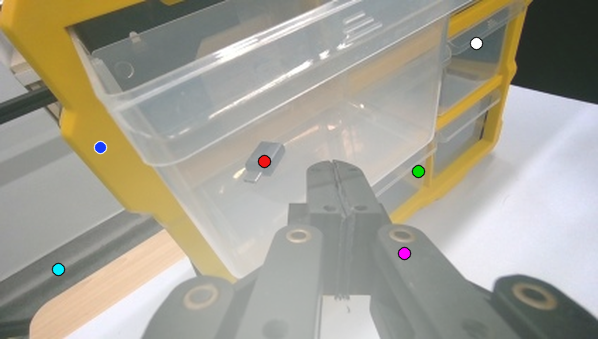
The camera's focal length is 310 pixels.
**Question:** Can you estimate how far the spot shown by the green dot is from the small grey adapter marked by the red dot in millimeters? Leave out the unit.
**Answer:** 252

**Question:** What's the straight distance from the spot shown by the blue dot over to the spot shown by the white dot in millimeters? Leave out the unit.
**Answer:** 328

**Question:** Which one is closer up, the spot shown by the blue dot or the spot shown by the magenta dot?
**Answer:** spot shown by the magenta dot

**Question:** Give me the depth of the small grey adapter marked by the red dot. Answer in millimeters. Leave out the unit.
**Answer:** 145

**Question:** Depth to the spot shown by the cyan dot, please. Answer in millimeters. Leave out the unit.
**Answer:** 1264

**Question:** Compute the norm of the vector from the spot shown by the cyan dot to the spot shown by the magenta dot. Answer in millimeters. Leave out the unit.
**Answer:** 1626

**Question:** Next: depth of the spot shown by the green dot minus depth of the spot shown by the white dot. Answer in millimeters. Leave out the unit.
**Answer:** 49

